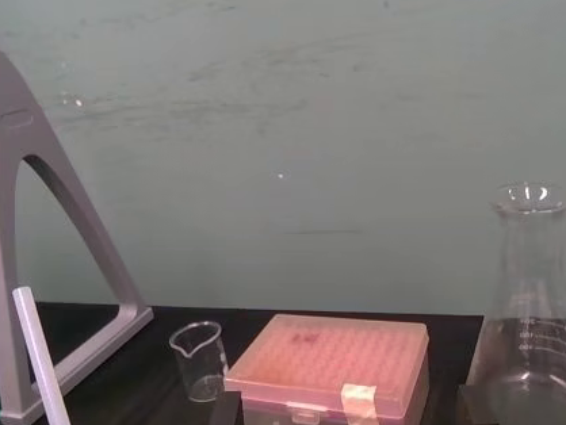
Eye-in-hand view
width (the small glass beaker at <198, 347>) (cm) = 3.4
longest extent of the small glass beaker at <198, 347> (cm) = 5.8
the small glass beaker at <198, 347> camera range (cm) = 38.3
